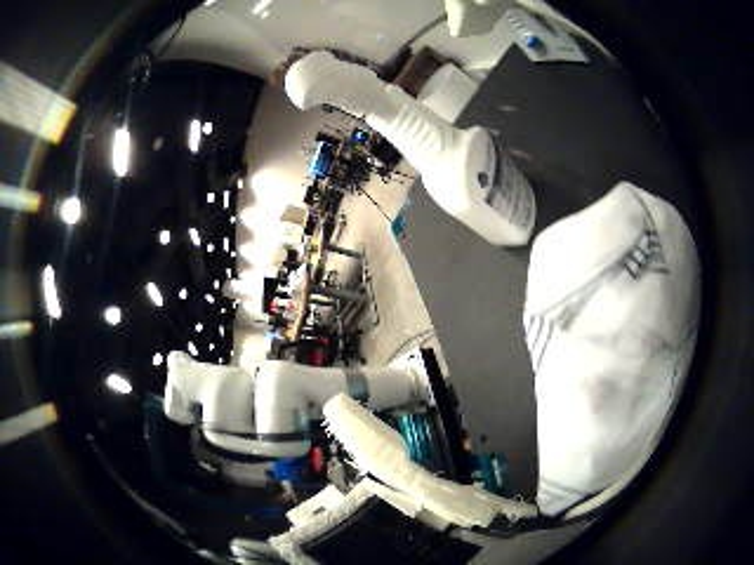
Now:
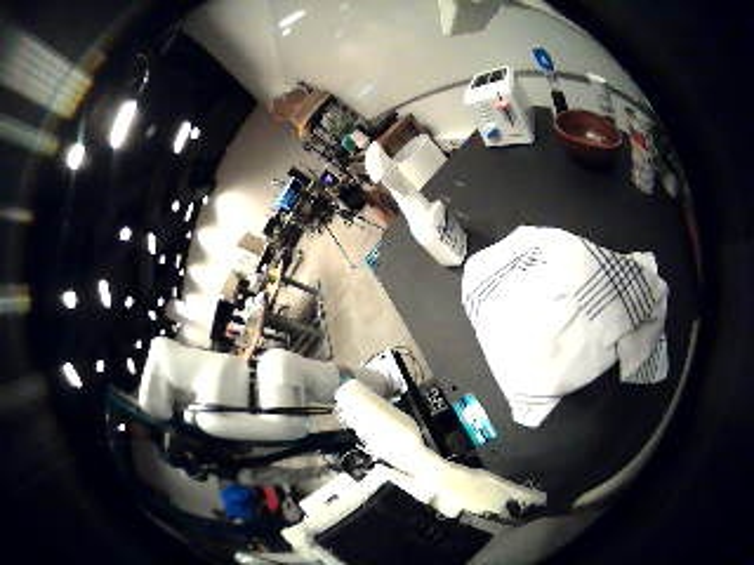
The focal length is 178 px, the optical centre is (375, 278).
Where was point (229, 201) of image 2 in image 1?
[264, 179]
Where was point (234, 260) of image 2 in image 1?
[280, 233]
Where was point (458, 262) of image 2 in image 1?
[520, 240]
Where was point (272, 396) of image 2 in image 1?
[267, 415]
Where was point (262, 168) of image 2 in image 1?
[289, 140]
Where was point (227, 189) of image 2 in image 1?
[259, 168]
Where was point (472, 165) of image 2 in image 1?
[519, 89]
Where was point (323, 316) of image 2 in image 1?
[369, 281]
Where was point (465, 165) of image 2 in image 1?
[509, 89]
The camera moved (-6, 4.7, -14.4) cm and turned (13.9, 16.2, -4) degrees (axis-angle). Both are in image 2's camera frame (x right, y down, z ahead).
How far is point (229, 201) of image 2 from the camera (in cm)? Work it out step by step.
Match in image 1: (264, 179)
Lens distortion: too large to triangulate
Depth by eye: about 455.6 cm
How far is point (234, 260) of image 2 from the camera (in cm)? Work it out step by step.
Match in image 1: (280, 233)
Lens distortion: too large to triangulate
Depth by eye: about 531.7 cm
